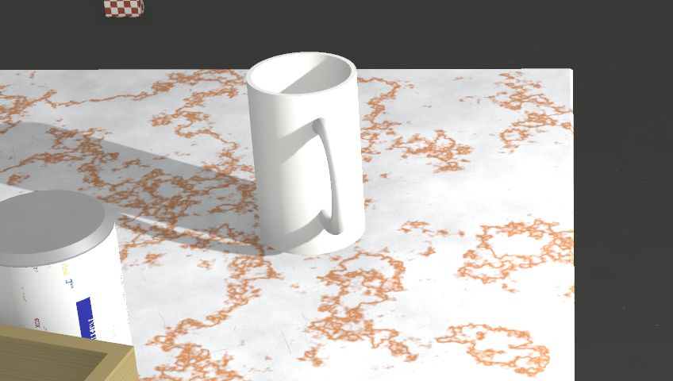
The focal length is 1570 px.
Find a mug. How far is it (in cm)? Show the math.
Pixel: (306, 152)
Endpoints: (299, 53), (317, 254)
Apparent span = √((317 − 299)² + (254 − 53)²) = 202 px
Physical span ≈ 12.4 cm
Depth = focal length × physical span / apparent span = 1570 × 12.4 / 202 = 96.4 cm
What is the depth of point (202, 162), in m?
1.07
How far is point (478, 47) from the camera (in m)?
2.83
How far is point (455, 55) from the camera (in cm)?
280.5
